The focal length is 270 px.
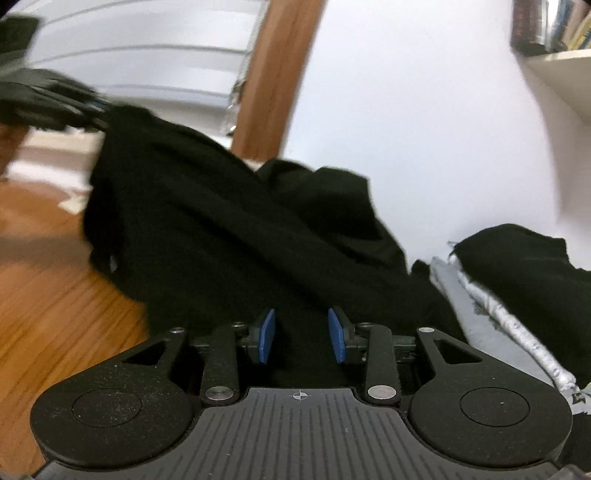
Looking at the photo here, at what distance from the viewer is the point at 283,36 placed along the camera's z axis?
30.2cm

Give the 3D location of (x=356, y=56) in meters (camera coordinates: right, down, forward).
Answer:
(0.081, -0.283, 0.329)

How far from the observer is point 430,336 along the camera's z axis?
0.260 ft

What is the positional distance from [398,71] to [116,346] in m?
0.481

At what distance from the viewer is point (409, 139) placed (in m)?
0.375

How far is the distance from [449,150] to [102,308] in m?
0.502

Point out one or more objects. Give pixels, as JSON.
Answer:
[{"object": "black garment", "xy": [236, 236]}, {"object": "wooden bench", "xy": [55, 295]}]

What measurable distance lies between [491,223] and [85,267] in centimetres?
62.2

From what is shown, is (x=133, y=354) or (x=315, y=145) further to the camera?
(x=315, y=145)

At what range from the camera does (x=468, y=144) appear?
37.2 centimetres

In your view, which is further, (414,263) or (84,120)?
(414,263)

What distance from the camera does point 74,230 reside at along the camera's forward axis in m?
0.289

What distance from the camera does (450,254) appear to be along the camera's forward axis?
0.433 metres

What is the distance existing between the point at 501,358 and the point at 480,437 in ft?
0.926

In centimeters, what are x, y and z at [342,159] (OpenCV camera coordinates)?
(6.0, -13.2, 38.9)

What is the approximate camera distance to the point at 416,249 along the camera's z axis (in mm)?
441

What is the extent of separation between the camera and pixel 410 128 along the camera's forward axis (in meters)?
0.369

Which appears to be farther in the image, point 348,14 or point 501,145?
point 501,145
